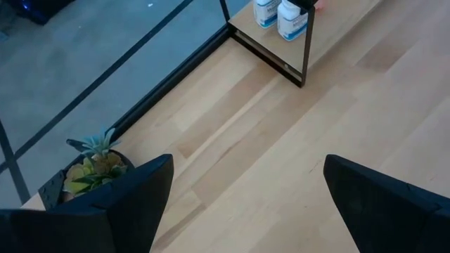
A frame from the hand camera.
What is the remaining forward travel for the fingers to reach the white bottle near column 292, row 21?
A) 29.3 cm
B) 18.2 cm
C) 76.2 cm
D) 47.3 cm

A

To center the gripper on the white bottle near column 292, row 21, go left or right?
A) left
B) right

B

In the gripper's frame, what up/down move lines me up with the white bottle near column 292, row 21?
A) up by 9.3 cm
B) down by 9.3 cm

A

